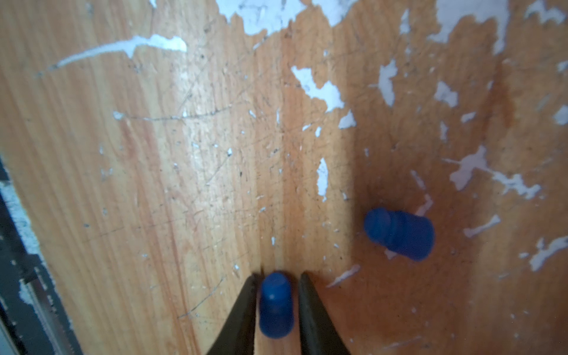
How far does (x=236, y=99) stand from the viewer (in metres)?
0.076

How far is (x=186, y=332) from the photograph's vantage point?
10.9 cm

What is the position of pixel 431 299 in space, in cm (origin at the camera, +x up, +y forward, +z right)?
(-5.8, 9.7, 7.5)

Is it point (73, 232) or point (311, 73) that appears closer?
point (311, 73)

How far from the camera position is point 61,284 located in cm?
10.4

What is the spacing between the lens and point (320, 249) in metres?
0.092

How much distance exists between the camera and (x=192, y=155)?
83 mm

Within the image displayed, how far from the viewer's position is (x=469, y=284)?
0.308ft

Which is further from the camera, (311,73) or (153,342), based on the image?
(153,342)

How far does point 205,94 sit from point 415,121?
3.19 inches

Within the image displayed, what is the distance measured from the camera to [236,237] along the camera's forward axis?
3.62 inches

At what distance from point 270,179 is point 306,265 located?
0.142 feet

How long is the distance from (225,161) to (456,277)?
0.386 feet

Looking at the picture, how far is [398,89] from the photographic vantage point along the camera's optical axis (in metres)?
0.073

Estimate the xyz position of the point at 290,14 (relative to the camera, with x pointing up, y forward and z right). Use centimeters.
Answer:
(5.1, 6.8, 0.4)

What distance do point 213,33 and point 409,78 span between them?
2.84 inches

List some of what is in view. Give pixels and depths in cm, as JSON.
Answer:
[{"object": "tiny bright blue plug-shaped stopper", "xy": [277, 307], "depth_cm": 8.5}]
